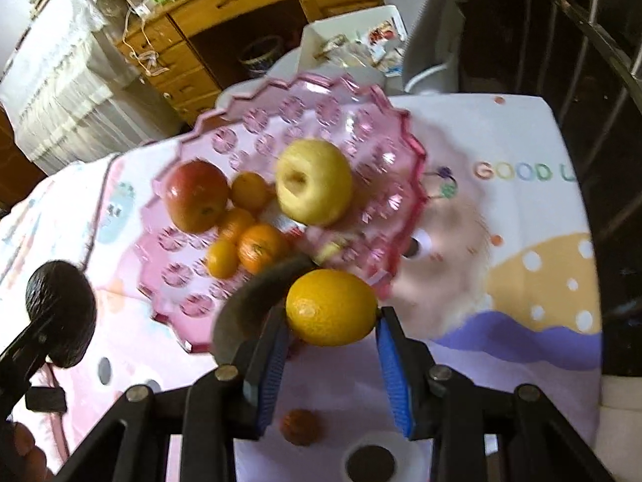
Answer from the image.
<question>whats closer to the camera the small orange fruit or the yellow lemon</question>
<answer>the yellow lemon</answer>
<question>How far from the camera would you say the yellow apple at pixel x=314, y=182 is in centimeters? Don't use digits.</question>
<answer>twenty-three centimetres</answer>
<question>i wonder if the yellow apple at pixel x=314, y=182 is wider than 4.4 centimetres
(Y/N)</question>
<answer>Y</answer>
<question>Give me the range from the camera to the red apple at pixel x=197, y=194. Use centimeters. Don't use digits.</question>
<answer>twenty-five centimetres</answer>
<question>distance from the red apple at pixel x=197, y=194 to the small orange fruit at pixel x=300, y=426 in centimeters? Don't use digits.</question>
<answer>twenty-one centimetres</answer>
